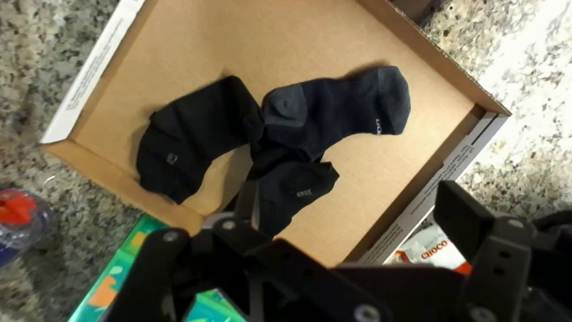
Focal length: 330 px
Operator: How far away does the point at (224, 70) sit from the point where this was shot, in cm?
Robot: about 37.1 cm
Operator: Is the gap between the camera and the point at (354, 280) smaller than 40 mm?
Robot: no
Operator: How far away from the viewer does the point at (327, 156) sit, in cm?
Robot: about 41.2 cm
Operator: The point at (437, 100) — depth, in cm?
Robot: about 40.2 cm
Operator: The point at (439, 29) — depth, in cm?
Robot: about 38.5 cm
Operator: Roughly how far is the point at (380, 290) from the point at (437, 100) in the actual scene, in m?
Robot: about 0.368 m
